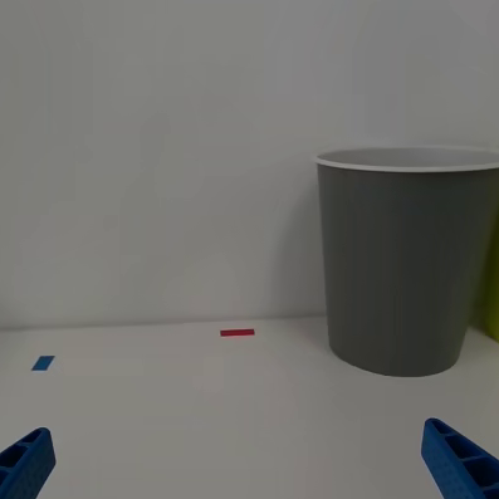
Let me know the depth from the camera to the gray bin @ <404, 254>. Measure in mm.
I'd say 482 millimetres.
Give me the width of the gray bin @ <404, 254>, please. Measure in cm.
I'd estimate 16.6 centimetres.
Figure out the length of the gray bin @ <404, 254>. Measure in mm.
Estimated 280 millimetres.
